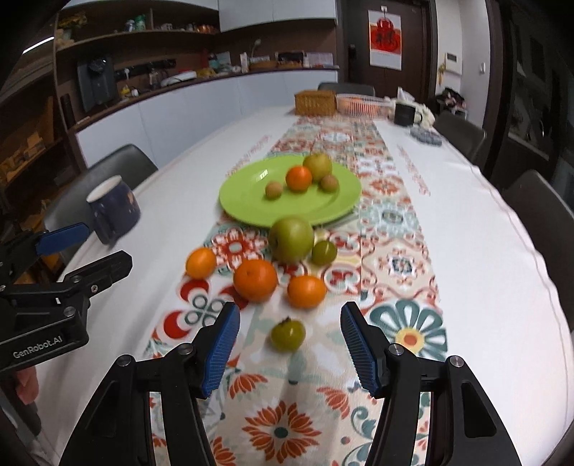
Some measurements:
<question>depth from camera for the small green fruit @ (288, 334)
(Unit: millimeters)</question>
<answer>Its depth is about 160 mm.</answer>
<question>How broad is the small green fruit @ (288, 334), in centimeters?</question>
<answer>About 2.6 cm, judging by the image.</answer>
